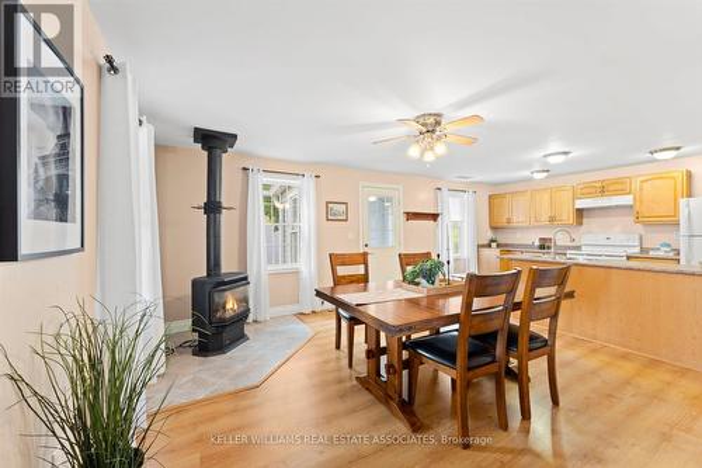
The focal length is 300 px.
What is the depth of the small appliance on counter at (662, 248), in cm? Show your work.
Edges: (648, 251), (677, 253)
Real span ≈ 41.9 cm
Apparent span = √((677 − 648)² + (253 − 251)²) = 29 px
Depth = focal length × real span / apparent span = 300 × 41.9 / 29 = 433.4 cm
